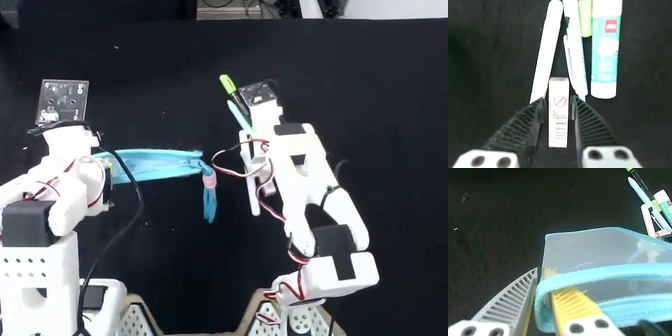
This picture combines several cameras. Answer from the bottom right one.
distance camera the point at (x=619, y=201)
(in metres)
Somewhere near 0.364 metres.
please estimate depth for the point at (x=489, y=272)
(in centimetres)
I'd say 33.3 centimetres.
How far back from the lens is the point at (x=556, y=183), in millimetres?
Roughly 368 millimetres from the viewpoint.
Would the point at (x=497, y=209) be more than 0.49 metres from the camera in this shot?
nope
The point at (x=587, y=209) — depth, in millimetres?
Estimated at 363 millimetres.
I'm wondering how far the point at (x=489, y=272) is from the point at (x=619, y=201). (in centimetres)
32.3 centimetres or so.
